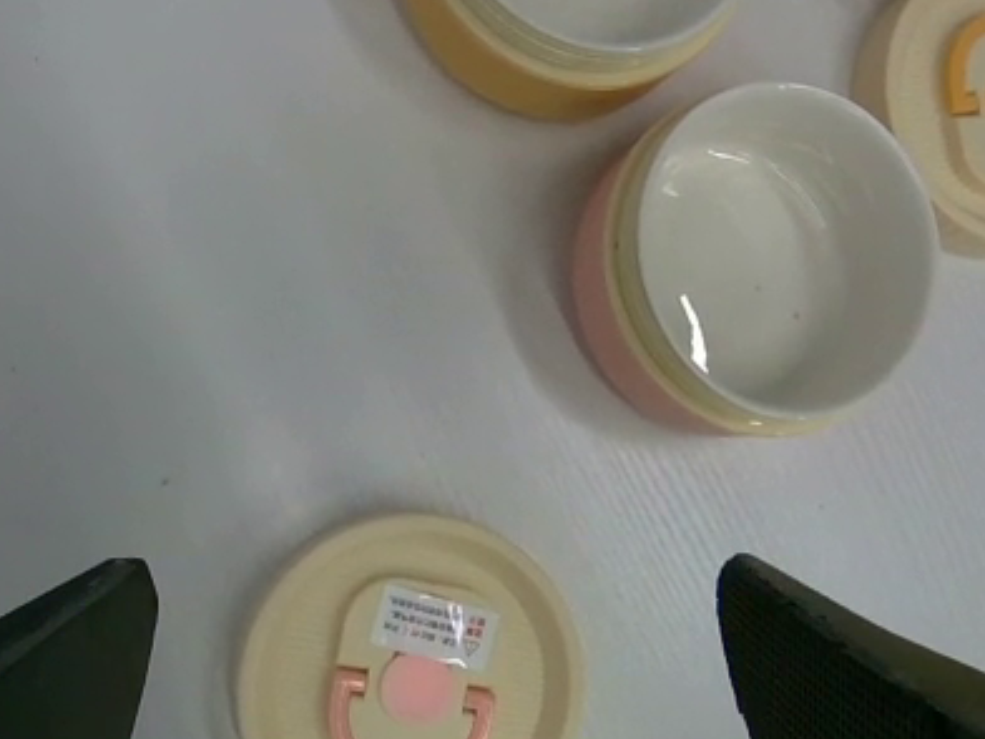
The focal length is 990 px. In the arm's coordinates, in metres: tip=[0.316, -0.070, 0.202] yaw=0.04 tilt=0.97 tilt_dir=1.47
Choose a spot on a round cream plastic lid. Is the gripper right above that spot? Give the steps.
Round cream plastic lid: pixel (410, 674)
Where the gripper would land: (328, 559)
Gap right in the picture ≈ 0.028 m
Gap up in the picture ≈ -0.037 m
Picture right, in the arm's axes = (cos(yaw), sin(yaw)) = (cos(0.04), sin(0.04)) = (0.999, 0.040)
Picture up, in the arm's axes = (-sin(yaw), cos(yaw)) = (-0.040, 0.999)
Move = gap right · picture right + gap up · picture up = 0.028 · (0.999, 0.040) + (-0.037) · (-0.040, 0.999) = (0.029, -0.036) m
New position = tip + move = (0.316, -0.070) + (0.029, -0.036) = (0.345, -0.106) m
Length of the move = √(0.029² + (-0.036)²) = 0.046 m
Lined up (within 0.02 m)? 0.046 ≥ 0.02, so no
